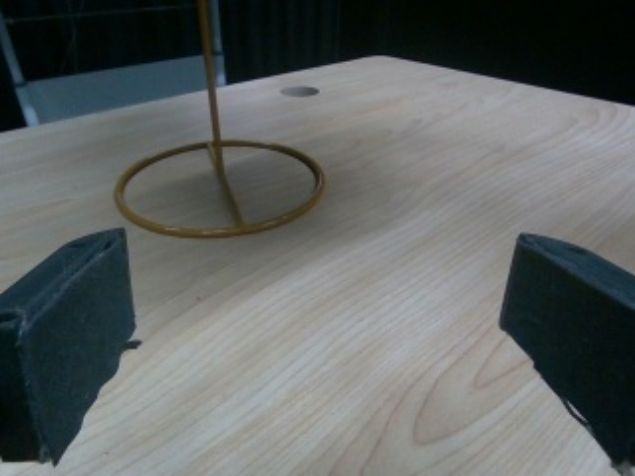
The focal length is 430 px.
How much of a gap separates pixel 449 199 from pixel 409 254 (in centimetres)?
8.1

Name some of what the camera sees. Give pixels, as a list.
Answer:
- wire stand (221,187)

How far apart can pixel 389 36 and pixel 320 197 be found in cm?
134.3

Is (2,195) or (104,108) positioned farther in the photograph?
(104,108)

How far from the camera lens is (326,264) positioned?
0.246m

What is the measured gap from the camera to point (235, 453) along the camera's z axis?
0.150 metres

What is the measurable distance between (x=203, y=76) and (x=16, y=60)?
2.270 ft

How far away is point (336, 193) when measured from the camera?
1.048 feet

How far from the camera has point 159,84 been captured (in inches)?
65.24

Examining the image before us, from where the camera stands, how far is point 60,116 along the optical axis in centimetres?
146.3

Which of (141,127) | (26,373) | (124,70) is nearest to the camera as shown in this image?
(26,373)

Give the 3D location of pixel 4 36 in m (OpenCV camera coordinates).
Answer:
(-0.954, -0.617, 1.215)

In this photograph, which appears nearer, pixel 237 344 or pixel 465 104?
pixel 237 344

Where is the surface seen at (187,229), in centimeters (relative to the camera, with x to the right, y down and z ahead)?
(-8.2, -0.6, 26.5)

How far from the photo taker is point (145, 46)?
70.71 inches

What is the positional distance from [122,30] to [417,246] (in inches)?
73.84

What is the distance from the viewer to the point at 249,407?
16.6 cm

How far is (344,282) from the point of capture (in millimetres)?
233
